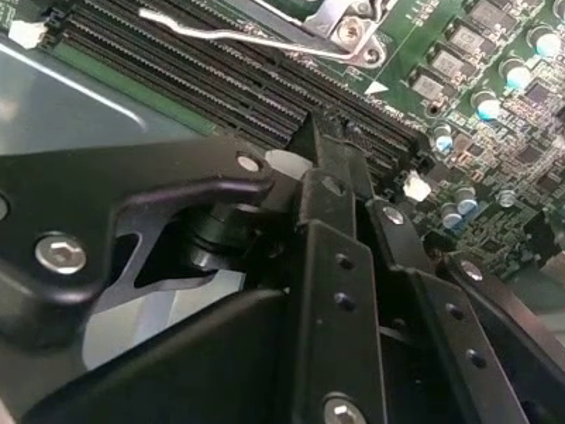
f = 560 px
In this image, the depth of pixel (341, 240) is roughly 9.9 cm.
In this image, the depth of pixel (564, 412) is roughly 9.4 cm.
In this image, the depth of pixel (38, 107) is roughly 20.2 cm.
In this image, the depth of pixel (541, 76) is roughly 19.4 cm.
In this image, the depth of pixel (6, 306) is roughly 6.6 cm.
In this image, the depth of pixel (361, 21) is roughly 18.2 cm.
